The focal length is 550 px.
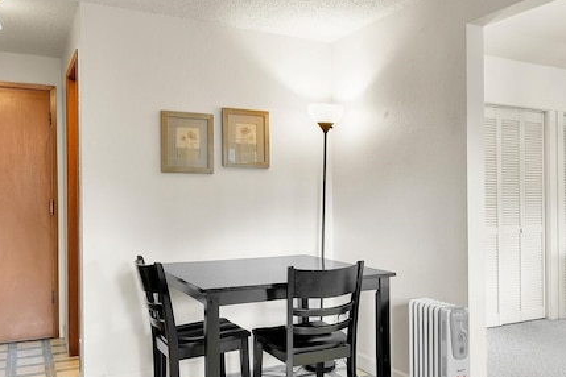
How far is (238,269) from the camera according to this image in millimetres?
3210

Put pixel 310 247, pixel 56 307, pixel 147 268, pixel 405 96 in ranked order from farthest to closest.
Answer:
1. pixel 56 307
2. pixel 310 247
3. pixel 405 96
4. pixel 147 268

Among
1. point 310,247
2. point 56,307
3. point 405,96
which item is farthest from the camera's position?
point 56,307

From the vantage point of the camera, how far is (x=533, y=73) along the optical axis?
4918mm

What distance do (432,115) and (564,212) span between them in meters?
2.80

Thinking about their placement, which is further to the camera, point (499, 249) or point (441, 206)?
point (499, 249)

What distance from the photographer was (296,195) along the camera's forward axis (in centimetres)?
400

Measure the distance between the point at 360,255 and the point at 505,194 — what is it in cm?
184

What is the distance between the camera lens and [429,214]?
10.2 ft

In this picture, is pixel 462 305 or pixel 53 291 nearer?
pixel 462 305

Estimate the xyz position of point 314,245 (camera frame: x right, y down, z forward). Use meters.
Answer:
(0.24, 0.43, 4.05)

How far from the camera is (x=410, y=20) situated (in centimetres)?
331

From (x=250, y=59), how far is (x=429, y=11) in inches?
51.7

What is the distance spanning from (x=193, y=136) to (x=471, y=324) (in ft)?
6.88

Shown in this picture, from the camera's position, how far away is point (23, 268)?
4716 millimetres

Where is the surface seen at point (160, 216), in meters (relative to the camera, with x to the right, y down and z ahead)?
(-0.78, 0.18, 3.60)

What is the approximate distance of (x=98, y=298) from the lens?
3.43 m

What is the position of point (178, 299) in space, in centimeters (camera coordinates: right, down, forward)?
(-67, 73, 361)

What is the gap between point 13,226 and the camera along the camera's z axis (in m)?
4.71

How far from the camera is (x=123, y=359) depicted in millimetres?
3459

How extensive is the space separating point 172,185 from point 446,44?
1.90 metres

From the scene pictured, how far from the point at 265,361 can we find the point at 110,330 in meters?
1.06

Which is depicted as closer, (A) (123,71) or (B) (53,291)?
(A) (123,71)
